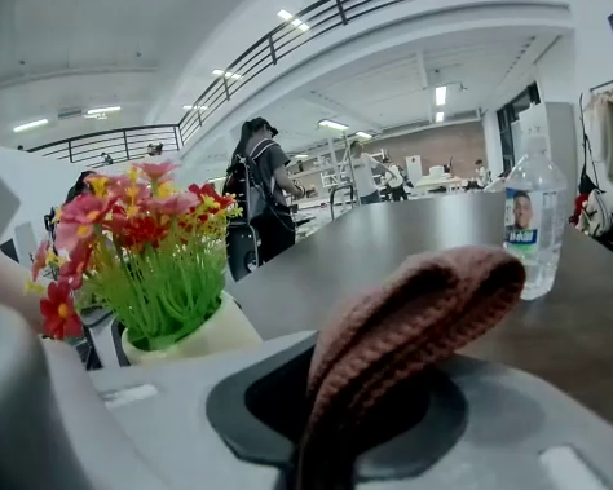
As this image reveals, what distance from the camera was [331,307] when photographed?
0.301 metres

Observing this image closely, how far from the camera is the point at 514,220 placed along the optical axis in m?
0.150

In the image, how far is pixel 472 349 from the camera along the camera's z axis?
0.143 m

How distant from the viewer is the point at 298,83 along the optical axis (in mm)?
2301

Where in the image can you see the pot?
(192,330)

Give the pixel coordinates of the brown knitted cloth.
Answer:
[404, 317]
